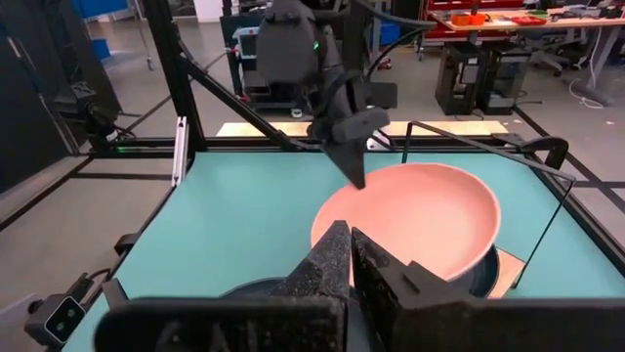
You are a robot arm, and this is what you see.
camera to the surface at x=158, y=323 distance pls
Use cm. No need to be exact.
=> 4 cm.
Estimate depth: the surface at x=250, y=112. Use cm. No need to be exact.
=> 67 cm.
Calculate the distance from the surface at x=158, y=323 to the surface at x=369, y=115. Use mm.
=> 319 mm.
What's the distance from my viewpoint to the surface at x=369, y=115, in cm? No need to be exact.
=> 33 cm.
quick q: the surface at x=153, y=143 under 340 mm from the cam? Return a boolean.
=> False
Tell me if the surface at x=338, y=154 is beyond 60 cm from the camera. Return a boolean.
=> False
